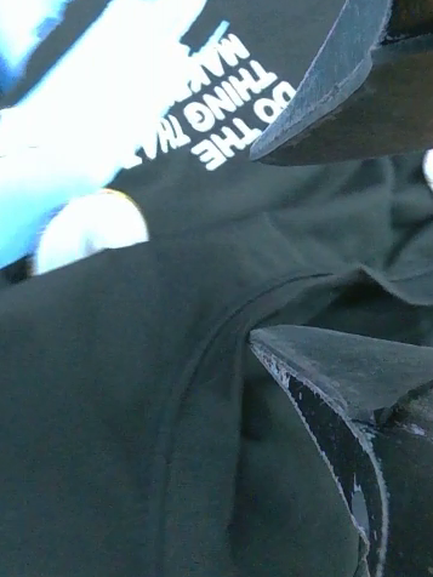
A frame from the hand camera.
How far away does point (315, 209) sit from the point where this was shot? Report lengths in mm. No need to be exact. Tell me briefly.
Estimated at 208 mm.
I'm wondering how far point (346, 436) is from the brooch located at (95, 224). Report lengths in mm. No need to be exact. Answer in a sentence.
The distance is about 109 mm.
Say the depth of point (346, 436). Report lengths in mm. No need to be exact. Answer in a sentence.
I'd estimate 82 mm.
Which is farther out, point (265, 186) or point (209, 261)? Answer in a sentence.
The farther one is point (265, 186).
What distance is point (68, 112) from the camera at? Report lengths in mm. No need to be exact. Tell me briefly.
Approximately 183 mm.
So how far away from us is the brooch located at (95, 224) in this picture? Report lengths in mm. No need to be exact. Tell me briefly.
Depth: 164 mm.
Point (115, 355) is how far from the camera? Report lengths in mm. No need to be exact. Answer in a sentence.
I'd estimate 152 mm.
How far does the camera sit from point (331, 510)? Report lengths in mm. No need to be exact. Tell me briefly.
Roughly 172 mm.
